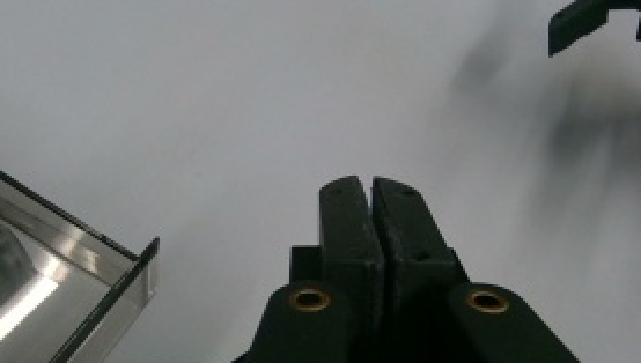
**Measure how far the spot at (563, 232) and the box at (5, 246) are from each other. Answer in millimetres. A rough figure will do. Tell me briefly.**
About 274 millimetres apart.

**Measure how far the spot at (415, 347) and the spot at (311, 322) are from each other. Answer in millimetres. A rough figure will do. Tell me briefly.**
Roughly 23 millimetres.

**What is the Euclidean distance between the spot at (56, 285) and the spot at (163, 341) in millimetres? A rough figure will do. Tell me briefly.**
49 millimetres or so.

**need distance the spot at (197, 79) to the spot at (251, 273)
Answer in millimetres. A rough figure will do. Tell me briefly.**
Around 121 millimetres, point to point.

**I'd like the distance from the camera to the box at (5, 246). Answer in millimetres. A rough figure will do. Tell me briefly.**
Depth: 172 millimetres.

